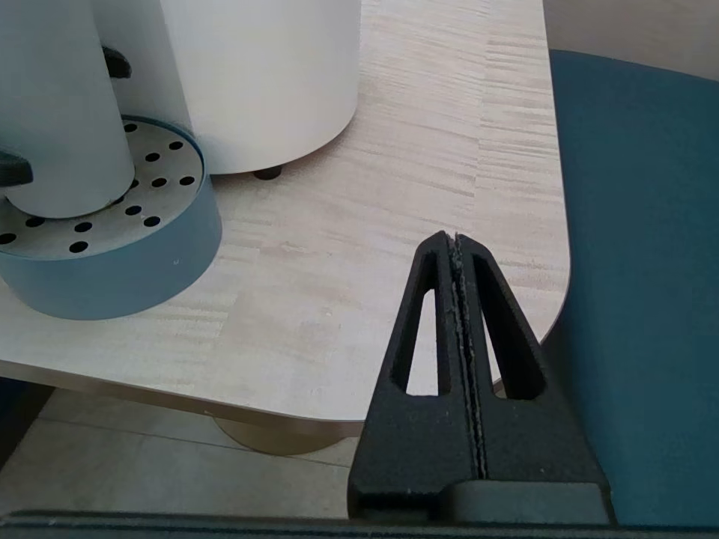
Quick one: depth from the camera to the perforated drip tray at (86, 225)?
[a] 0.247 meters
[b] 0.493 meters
a
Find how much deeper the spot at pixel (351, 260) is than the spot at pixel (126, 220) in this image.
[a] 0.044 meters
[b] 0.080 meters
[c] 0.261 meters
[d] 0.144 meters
a
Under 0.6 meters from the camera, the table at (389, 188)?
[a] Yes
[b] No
a
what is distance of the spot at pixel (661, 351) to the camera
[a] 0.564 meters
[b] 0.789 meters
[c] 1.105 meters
a
